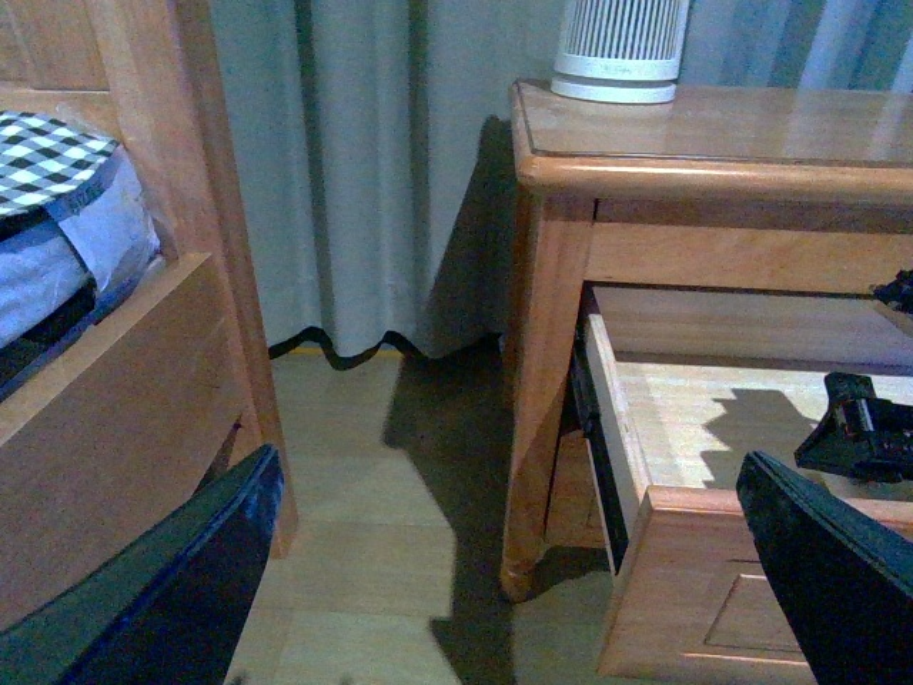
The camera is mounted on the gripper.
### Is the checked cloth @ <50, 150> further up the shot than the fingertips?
yes

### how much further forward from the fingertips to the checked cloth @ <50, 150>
31.6 cm

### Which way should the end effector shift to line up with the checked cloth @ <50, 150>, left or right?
left

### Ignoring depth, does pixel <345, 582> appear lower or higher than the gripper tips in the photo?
lower

